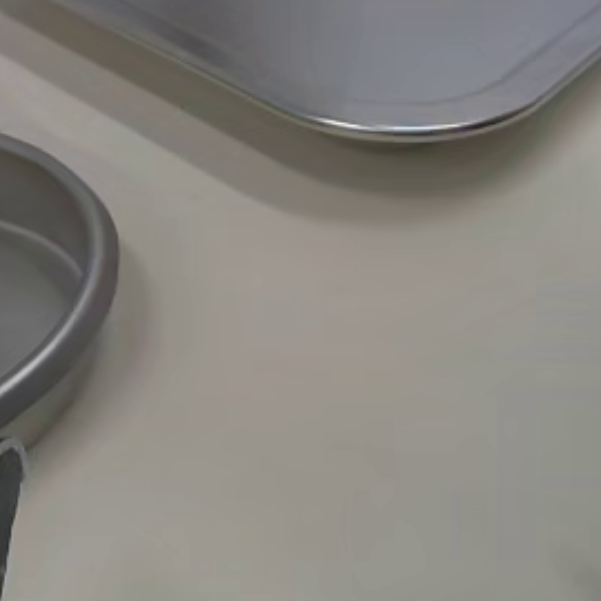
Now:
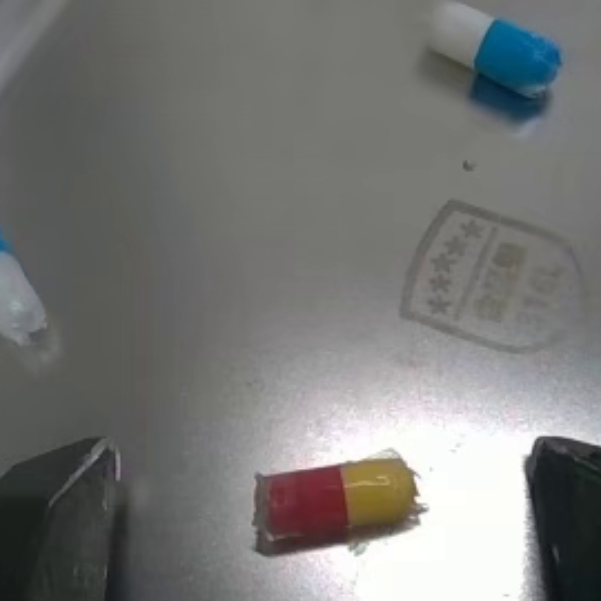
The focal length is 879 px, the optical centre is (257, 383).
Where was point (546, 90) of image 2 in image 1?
out of view
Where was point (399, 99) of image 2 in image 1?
out of view
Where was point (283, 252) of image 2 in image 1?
out of view
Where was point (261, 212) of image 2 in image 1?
out of view
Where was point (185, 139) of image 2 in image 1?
out of view
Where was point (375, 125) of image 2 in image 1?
out of view
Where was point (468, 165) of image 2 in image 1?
out of view
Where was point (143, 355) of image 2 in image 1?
out of view
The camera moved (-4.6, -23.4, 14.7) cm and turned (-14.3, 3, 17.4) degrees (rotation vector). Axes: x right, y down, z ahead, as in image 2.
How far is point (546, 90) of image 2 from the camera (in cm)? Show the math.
Match in image 1: out of view, so can't triangulate
Depth ≈ 13.1 cm
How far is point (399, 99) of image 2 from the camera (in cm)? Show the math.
Match in image 1: out of view, so can't triangulate
Depth ≈ 13.3 cm
